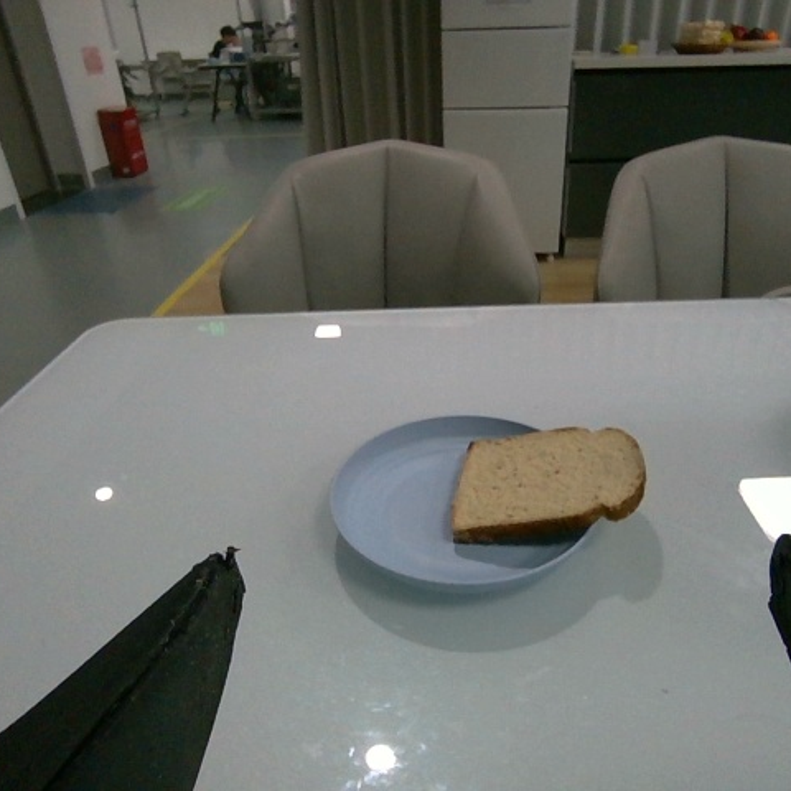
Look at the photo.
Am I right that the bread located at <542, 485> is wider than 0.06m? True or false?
True

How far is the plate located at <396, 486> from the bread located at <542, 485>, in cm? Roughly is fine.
12cm

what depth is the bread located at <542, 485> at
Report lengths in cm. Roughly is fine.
47cm

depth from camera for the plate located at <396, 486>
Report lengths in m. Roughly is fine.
0.52m

